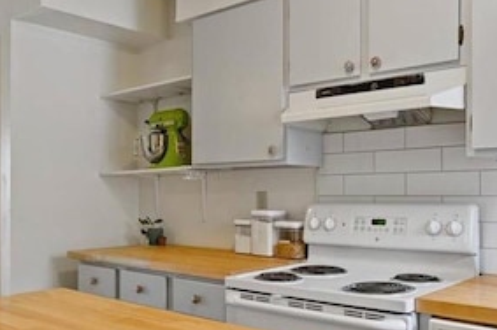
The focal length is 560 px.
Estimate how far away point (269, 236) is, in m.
2.854
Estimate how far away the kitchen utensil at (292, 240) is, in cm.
278.7
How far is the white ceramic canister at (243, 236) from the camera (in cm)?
298.8
